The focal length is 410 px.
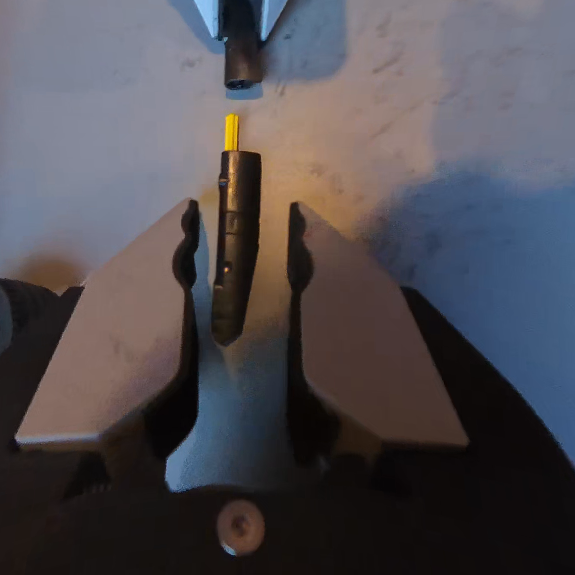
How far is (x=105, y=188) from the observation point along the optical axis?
0.496 feet

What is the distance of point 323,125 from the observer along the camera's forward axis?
15.6 centimetres

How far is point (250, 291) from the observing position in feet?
0.495

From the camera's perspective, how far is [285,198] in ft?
0.506

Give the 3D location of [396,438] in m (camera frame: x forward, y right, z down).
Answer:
(0.069, 0.016, 0.023)

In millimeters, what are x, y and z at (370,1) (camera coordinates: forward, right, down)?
(159, 33, -118)

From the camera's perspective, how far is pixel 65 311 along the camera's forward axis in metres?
0.083

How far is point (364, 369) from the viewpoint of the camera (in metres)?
0.079

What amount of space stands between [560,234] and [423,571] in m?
0.144

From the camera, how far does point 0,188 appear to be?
0.149 m

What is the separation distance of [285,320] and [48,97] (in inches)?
5.26

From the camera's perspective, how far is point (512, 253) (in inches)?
6.17

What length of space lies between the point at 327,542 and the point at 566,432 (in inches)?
5.32

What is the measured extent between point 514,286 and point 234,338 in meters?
0.102

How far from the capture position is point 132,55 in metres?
0.154

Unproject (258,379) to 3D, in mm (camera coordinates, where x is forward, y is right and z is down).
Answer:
(151, -12, 32)
